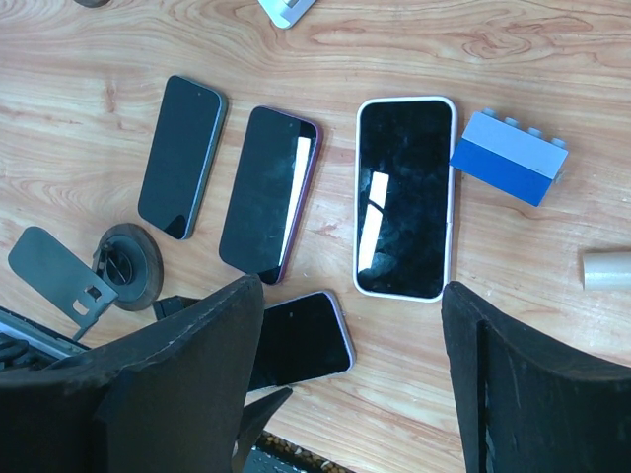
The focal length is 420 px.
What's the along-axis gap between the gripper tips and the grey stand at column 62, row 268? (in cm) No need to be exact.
Around 14 cm
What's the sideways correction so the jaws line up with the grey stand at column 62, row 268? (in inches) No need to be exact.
Left 11 in
